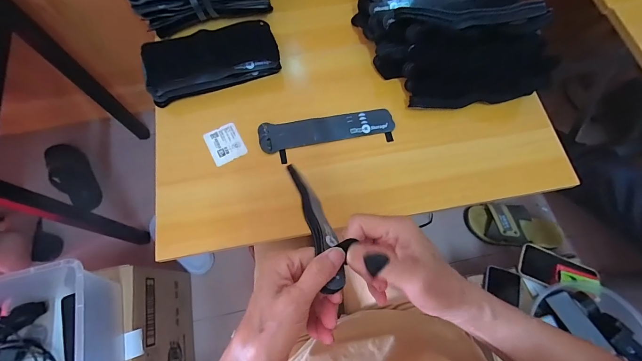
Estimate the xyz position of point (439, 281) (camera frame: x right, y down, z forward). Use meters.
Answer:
(0.088, 0.075, 0.231)

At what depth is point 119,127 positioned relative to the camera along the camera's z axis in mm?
979

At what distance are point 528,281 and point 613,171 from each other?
0.316 metres

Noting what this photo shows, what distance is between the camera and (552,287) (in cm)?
65.6

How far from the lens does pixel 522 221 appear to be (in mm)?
908

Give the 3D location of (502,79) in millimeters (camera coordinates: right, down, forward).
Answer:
(278, -155, 476)

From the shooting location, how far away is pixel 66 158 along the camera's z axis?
3.288ft

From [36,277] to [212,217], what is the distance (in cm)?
44.6

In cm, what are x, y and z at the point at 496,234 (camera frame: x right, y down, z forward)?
(49.4, 15.3, 87.5)

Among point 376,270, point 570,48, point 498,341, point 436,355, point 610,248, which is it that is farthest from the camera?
point 570,48

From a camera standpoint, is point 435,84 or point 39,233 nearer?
point 435,84

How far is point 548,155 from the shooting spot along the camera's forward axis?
1.576 ft

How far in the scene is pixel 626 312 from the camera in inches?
24.15

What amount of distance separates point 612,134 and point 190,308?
1375mm

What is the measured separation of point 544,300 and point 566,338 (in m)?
0.456

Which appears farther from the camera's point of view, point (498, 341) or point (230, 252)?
point (230, 252)

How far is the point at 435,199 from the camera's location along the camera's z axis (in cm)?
48.8

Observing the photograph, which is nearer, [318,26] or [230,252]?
[318,26]

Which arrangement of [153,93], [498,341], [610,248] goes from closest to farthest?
[498,341]
[153,93]
[610,248]

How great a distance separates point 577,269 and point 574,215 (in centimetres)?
26.3

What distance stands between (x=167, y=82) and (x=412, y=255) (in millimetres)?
443

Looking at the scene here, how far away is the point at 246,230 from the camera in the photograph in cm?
40.8

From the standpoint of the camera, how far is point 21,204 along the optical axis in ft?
1.809
